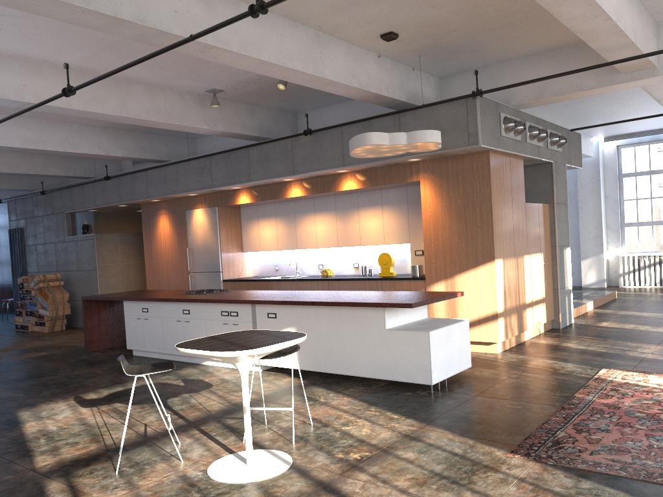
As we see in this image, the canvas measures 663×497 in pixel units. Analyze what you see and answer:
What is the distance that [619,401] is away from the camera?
5.24 m

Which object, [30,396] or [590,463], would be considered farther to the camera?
[30,396]

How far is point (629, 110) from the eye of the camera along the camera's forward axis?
38.5 ft

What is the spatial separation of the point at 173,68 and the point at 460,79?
3984mm

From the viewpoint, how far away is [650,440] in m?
4.27

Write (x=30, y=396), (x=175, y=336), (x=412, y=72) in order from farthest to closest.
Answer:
(x=175, y=336), (x=412, y=72), (x=30, y=396)

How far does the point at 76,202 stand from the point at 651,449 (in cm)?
1275

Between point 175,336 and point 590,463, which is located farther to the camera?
point 175,336

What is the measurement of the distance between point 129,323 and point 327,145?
426 cm

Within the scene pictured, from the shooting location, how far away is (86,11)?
431 cm

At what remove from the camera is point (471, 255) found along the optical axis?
307 inches

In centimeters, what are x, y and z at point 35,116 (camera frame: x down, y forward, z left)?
(-235, 936, 523)

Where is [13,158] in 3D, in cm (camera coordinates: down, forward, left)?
(-212, 1189, 711)

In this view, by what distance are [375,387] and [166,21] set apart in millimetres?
4143

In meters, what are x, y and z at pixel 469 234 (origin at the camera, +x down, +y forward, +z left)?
(-0.36, 7.79, -1.54)

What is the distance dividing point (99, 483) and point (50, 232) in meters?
11.6

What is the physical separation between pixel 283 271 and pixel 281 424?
6053mm

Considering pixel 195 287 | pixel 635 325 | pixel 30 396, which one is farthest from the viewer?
pixel 195 287

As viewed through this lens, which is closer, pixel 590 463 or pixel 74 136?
pixel 590 463

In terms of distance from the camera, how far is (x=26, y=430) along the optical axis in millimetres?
5512

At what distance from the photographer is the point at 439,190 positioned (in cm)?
802

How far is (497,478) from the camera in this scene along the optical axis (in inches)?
149

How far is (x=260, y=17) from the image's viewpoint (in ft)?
18.6
